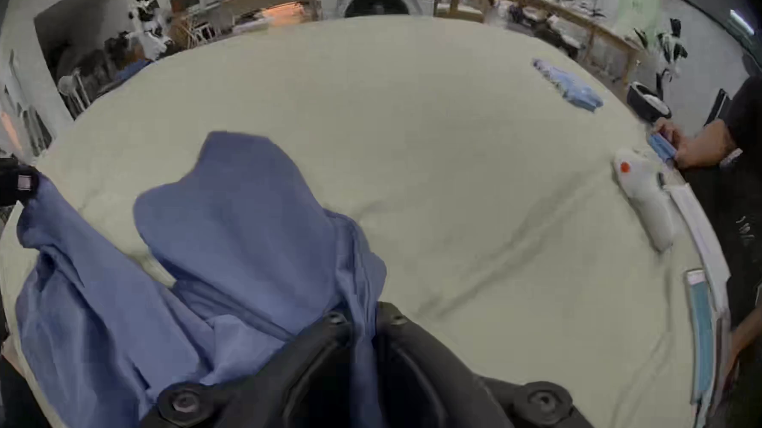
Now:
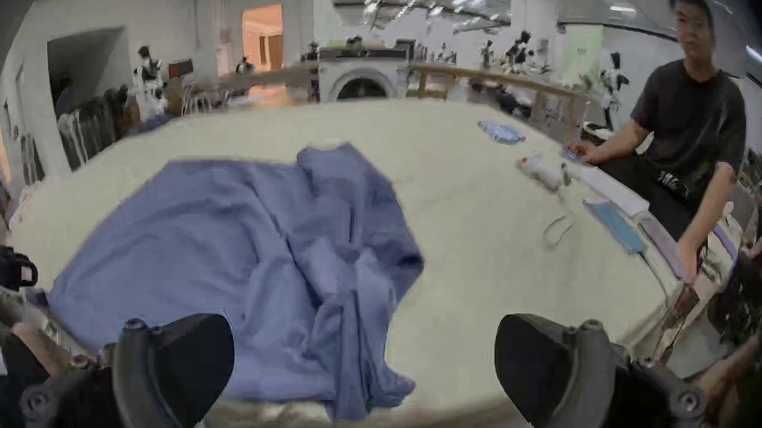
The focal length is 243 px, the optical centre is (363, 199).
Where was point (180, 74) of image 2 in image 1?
[184, 8]
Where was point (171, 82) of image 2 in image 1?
[174, 17]
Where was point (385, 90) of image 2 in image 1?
[406, 6]
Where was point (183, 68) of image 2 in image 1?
[187, 0]
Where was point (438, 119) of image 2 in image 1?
[474, 48]
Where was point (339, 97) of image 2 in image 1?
[348, 13]
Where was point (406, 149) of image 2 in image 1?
[408, 105]
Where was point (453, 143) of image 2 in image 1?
[501, 95]
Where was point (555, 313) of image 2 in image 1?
out of view
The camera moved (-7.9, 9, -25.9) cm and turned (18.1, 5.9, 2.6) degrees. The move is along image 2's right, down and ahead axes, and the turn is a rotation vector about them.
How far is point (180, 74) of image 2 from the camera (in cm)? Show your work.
In image 1: (184, 8)
Lens distortion: too large to triangulate
Depth ~ 389.0 cm
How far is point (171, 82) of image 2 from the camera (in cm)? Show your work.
In image 1: (174, 17)
Lens distortion: too large to triangulate
Depth ~ 374.3 cm
